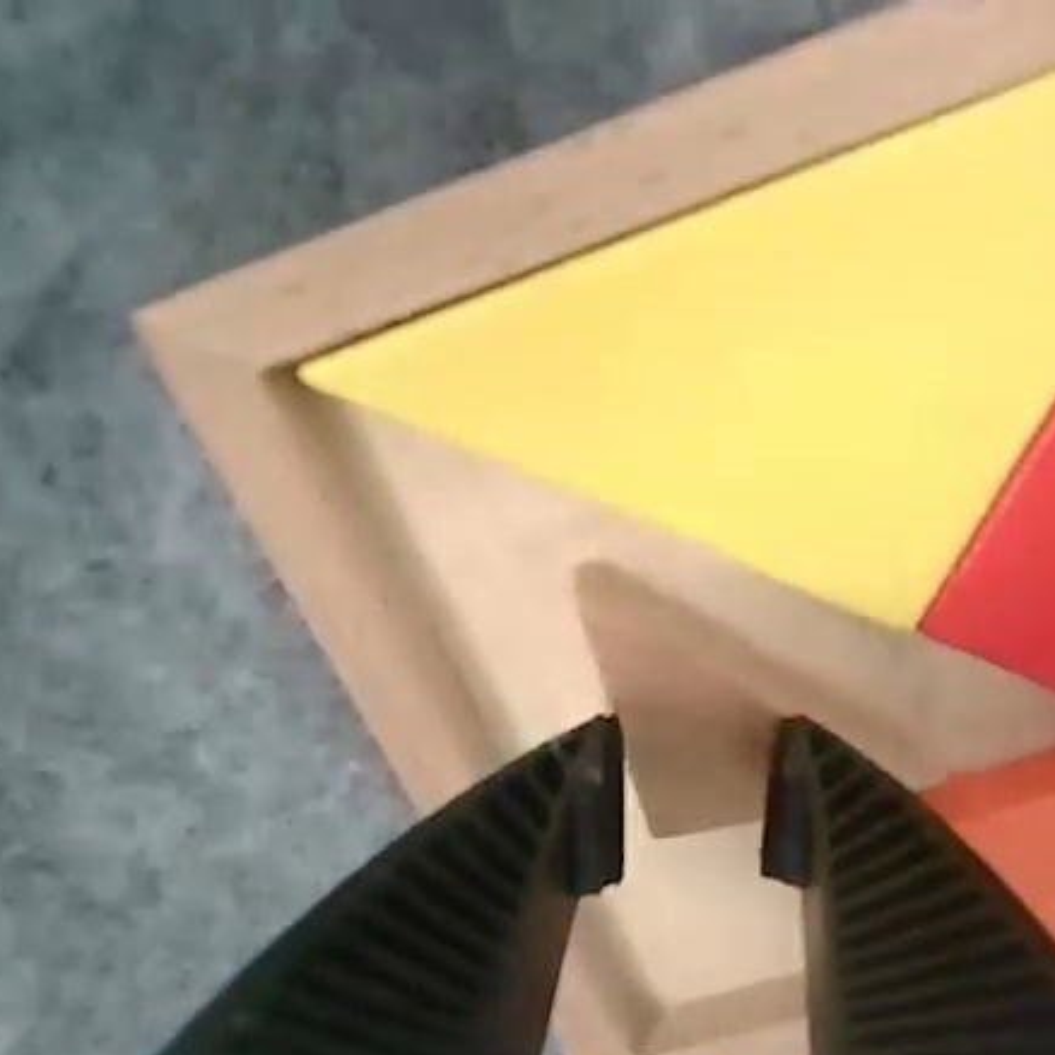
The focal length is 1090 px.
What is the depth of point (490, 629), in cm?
13.0
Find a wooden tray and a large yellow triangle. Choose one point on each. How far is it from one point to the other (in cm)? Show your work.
Wooden tray: pixel (487, 608), depth ≈ 12.9 cm
Large yellow triangle: pixel (803, 374), depth ≈ 11.0 cm
Difference across the image ≈ 4.2 cm
Depth difference = 12.9 - 11.0 = 1.9 cm
Straight-line distance = √(difference across the image² + depth difference²) = √(4.2² + 1.9²) = 4.6 cm
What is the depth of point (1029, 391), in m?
0.11
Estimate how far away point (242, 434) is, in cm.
11.4
